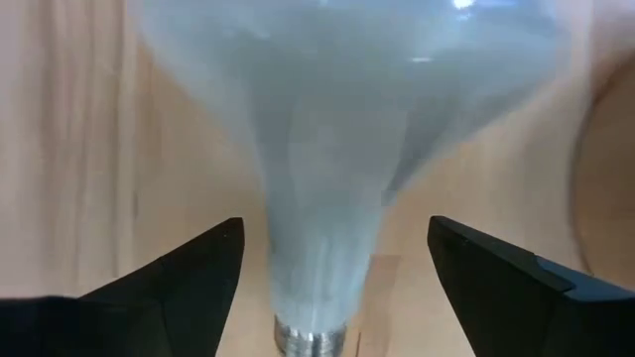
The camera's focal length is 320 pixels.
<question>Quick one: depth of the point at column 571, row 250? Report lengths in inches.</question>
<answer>Approximately 5 in</answer>
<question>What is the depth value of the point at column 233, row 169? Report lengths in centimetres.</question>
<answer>Approximately 13 cm</answer>
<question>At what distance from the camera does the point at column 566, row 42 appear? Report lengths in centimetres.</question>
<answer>Approximately 13 cm</answer>
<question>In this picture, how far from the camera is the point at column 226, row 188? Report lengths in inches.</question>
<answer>Approximately 5 in</answer>
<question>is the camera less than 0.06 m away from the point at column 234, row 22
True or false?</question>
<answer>False</answer>
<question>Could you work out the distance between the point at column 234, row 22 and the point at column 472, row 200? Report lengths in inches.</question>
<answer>Approximately 5 in</answer>
